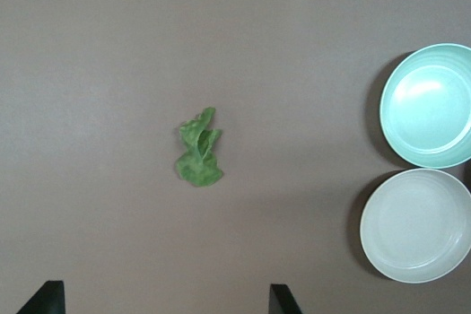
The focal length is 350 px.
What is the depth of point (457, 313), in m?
0.621
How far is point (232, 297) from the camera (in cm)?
61.1
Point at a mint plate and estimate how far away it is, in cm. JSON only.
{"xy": [429, 105], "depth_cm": 57.0}
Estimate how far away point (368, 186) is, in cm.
59.2
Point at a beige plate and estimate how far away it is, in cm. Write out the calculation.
Pixel: (417, 226)
Endpoints: (416, 169), (416, 283)
Size in the image = 283 - 169 = 114 px
Physical size ≈ 19.9 cm
Depth = focal length · physical size / size in the image = 350 · 19.9 / 114 = 61.1 cm
